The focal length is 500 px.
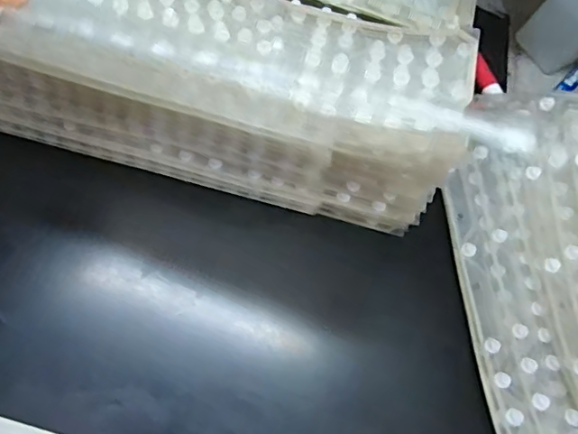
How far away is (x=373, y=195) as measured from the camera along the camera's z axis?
40.2cm

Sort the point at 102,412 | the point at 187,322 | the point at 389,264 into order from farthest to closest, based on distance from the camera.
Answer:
the point at 389,264 → the point at 187,322 → the point at 102,412

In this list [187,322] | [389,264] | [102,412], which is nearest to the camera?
[102,412]

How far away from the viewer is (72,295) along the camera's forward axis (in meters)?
0.359

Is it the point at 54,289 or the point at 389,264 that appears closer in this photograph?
the point at 54,289

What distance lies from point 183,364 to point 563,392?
262 mm

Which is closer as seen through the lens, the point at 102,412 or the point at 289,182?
the point at 102,412

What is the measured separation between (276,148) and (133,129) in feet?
0.368

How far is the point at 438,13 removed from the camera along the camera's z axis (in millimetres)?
395

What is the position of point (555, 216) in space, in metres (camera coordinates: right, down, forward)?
(0.198, -0.001, 0.408)

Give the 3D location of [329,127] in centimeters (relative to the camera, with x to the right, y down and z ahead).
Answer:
(2.6, -5.9, 33.9)

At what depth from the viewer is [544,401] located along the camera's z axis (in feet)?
1.210

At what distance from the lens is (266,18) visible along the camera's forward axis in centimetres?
36.7

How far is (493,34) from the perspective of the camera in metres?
0.534

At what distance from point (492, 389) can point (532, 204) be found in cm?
14.4

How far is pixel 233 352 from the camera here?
36.5 cm

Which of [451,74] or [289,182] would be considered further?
[289,182]

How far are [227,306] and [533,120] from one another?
0.283 m

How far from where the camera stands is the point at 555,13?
491 mm

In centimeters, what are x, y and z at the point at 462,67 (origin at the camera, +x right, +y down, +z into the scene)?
(11.4, -10.1, 35.1)

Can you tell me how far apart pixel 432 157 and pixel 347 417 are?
18.7cm

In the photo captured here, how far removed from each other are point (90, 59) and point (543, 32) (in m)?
0.419

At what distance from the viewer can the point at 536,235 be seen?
0.410 metres
